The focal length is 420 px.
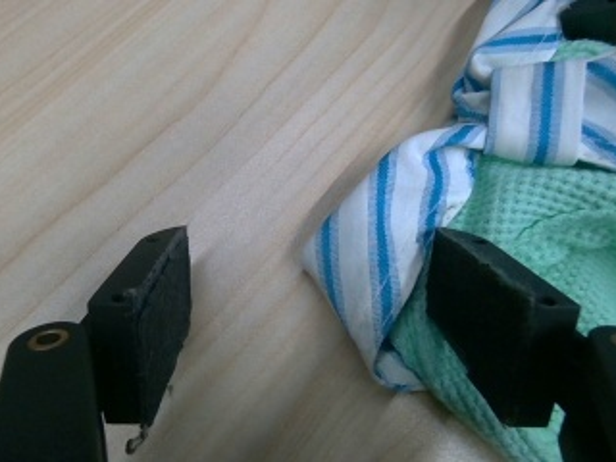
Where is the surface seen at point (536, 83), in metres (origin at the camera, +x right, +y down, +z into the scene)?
(0.055, -0.036, 0.106)

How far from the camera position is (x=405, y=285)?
89mm

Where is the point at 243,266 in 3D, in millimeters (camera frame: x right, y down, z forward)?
(-17, 9, 109)

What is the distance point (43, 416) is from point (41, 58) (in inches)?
4.80

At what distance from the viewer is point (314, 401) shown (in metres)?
0.10

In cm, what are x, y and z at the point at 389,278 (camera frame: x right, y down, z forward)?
(1.7, 1.0, 9.1)

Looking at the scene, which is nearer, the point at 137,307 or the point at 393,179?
the point at 137,307

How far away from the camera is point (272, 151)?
12.3cm

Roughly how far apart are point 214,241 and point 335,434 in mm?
56

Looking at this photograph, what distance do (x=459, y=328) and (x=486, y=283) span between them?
0.46 inches

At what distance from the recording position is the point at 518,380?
0.219 ft

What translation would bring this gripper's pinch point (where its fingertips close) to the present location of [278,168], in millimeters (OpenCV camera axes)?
(-9, -25, 8)

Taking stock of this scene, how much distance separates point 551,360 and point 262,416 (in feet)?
0.20

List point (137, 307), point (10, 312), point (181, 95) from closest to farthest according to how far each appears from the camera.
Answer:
1. point (137, 307)
2. point (10, 312)
3. point (181, 95)

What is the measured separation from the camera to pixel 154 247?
0.08 metres

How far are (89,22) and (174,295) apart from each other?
108 mm

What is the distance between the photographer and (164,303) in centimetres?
7.4

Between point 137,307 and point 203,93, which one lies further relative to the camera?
point 203,93

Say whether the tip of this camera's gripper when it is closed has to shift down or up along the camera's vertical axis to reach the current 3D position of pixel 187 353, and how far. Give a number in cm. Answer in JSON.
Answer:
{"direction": "down", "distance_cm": 2.4}

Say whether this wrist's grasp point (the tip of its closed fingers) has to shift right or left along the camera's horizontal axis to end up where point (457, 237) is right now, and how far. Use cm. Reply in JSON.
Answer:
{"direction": "right", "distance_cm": 2.8}

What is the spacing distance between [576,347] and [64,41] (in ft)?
0.51

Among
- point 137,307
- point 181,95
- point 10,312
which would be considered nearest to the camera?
point 137,307

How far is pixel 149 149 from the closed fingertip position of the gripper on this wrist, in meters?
0.06

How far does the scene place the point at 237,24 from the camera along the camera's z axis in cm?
13.8

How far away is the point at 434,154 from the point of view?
0.346 feet

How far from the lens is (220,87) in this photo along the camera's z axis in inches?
5.07
